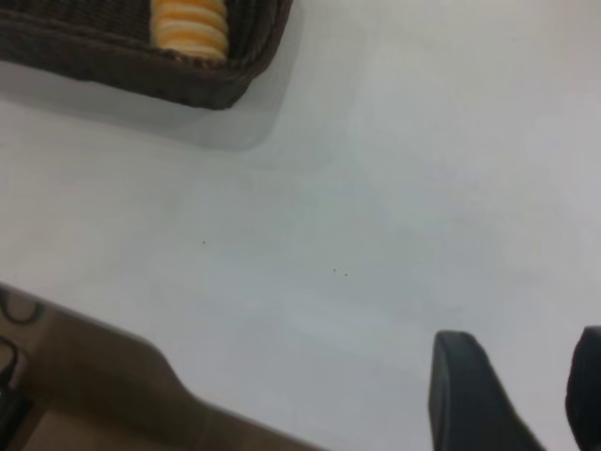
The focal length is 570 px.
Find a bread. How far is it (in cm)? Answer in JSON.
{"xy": [190, 26], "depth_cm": 46.1}
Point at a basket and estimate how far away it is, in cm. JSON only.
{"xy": [113, 55], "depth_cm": 41.2}
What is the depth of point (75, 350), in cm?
122.2
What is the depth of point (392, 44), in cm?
55.7
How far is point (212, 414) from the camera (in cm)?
39.6
